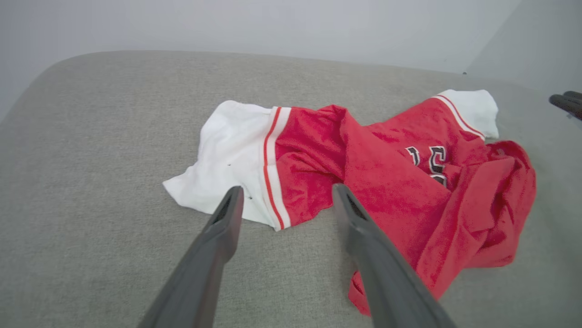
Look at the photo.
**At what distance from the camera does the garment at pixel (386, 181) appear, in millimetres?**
213 mm

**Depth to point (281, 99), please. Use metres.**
0.315 m

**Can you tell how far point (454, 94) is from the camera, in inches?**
12.5 in

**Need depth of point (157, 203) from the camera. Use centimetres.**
21.0 cm

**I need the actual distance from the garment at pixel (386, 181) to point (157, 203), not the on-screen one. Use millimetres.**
218 mm

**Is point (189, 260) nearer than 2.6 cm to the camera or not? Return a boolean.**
False

